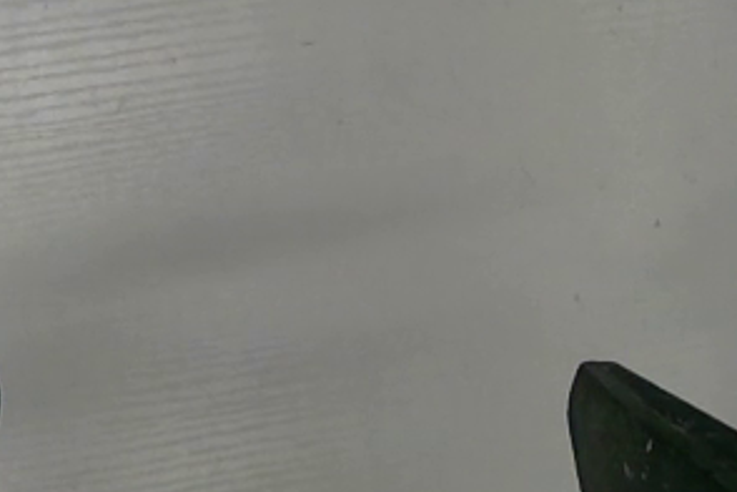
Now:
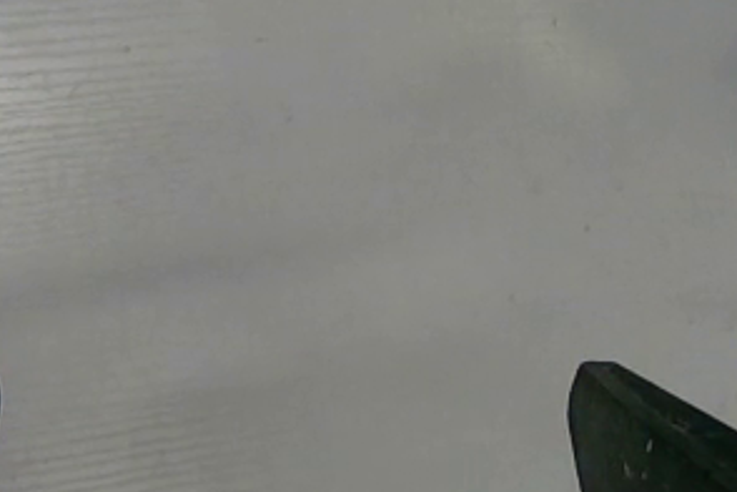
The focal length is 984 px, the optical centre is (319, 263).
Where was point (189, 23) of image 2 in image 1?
[235, 31]
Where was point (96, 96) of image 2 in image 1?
[144, 110]
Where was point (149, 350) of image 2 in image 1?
[203, 360]
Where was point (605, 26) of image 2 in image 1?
[676, 10]
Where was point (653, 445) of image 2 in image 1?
on the gripper
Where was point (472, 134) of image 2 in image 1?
[533, 130]
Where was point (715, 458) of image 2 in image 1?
on the gripper
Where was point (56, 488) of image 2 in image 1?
out of view
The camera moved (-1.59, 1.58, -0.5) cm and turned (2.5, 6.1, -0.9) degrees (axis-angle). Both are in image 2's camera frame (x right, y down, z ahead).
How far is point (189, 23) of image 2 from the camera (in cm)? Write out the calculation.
In image 1: (235, 31)
Lens distortion: small
Corrected for the turn = (235, 31) rotated by (-2.5, -6.1, 0.9) degrees = (133, 71)
Shift in x = 133 - 189 = -56 px
Pixels from centre = 133 - 319 = -186 px
Depth = (focal length * move right - pixels from centre * move ahead) / shift = (984 * (-1.59) - (-186) * (-0.5)) / (-56) = (-1564.56 - 93) / (-56) = -1657.56 / (-56) = 29.6 cm
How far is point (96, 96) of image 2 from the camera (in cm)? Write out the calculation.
In image 1: (144, 110)
Lens distortion: small
Corrected for the turn = (144, 110) rotated by (-2.5, -6.1, 0.9) degrees = (37, 147)
Shift in x = 37 - 96 = -59 px
Pixels from centre = 37 - 319 = -282 px
Depth = (focal length * move right - pixels from centre * move ahead) / shift = (984 * (-1.59) - (-282) * (-0.5)) / (-59) = (-1564.56 - 141) / (-59) = -1705.56 / (-59) = 28.9 cm
